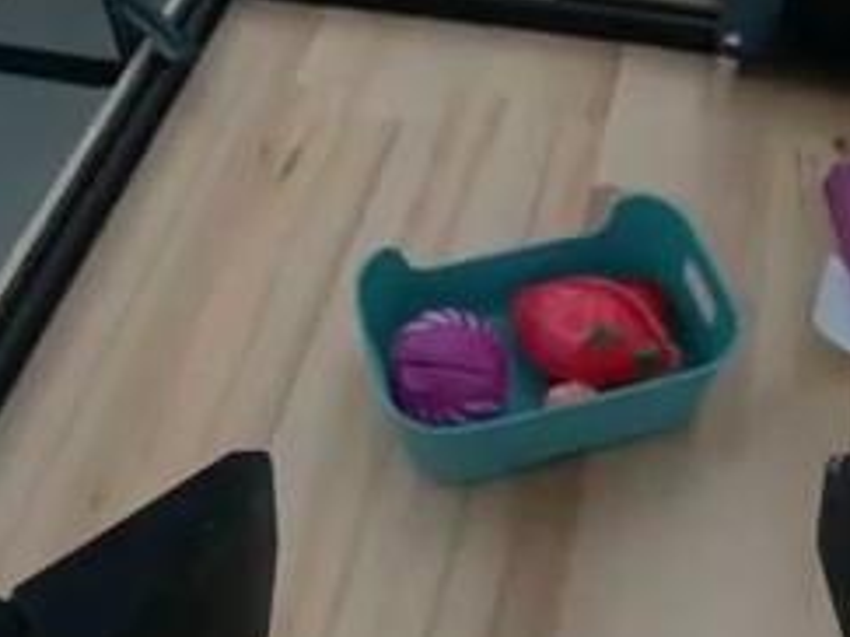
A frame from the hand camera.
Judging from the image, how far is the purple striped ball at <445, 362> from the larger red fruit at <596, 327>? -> 0.067 m
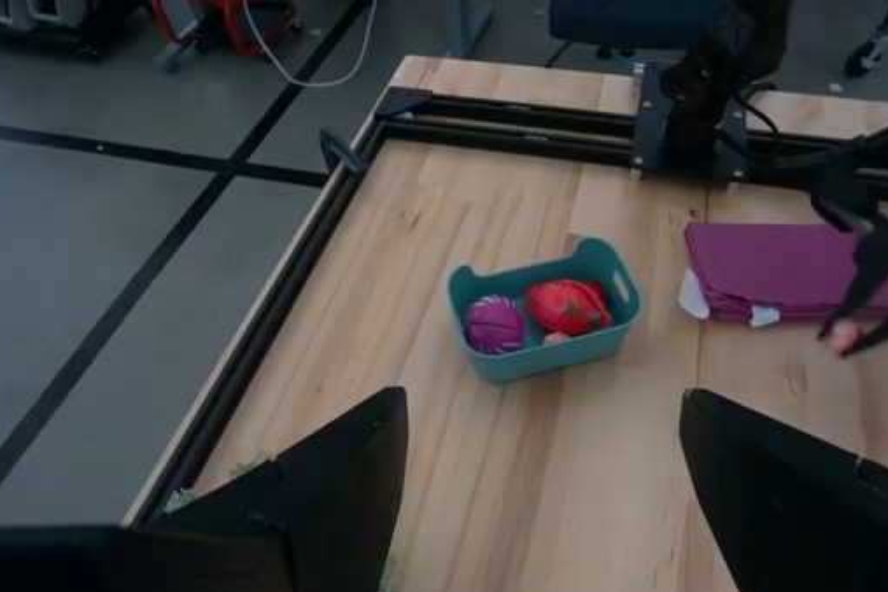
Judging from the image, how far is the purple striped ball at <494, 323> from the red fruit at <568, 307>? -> 0.065 m
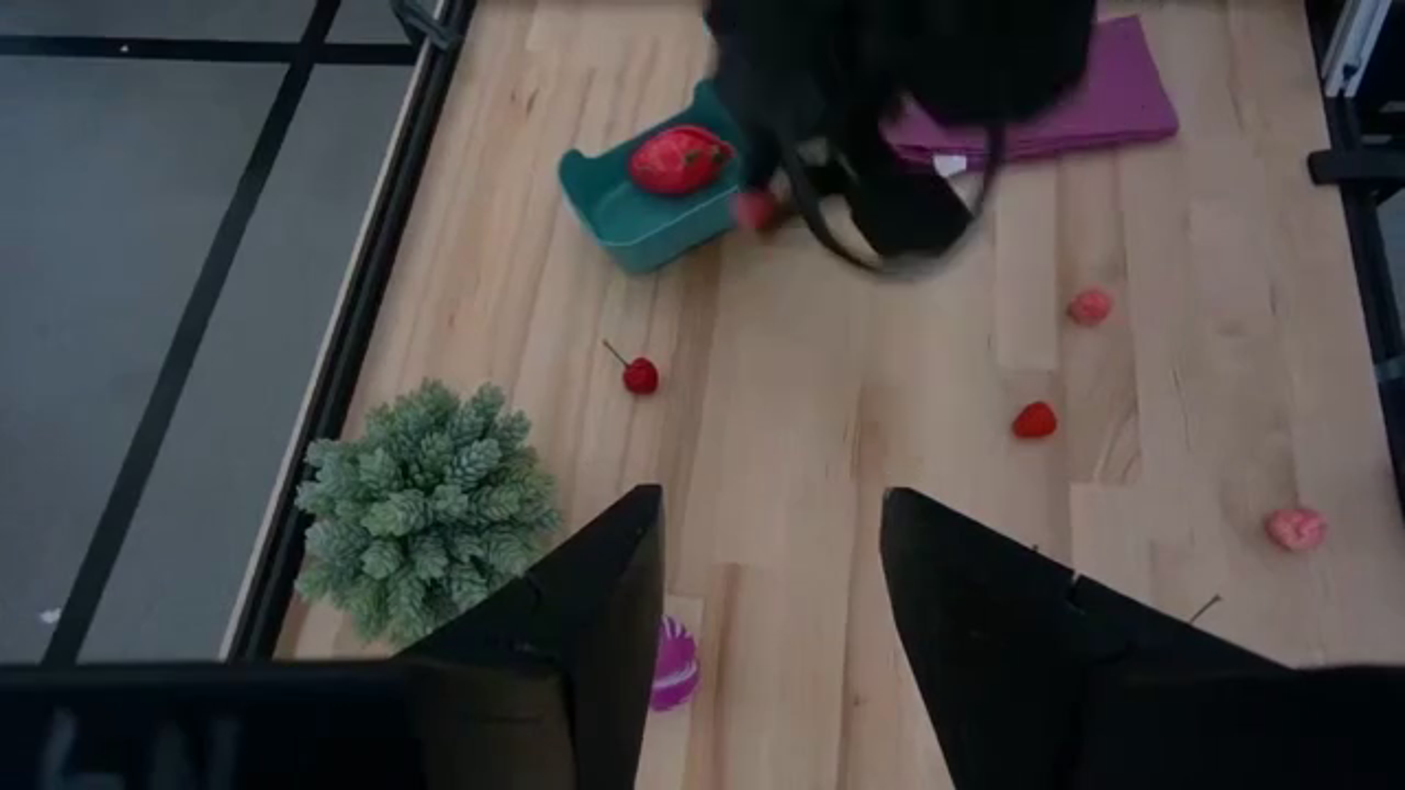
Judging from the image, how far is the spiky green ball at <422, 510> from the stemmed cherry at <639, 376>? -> 0.186 m
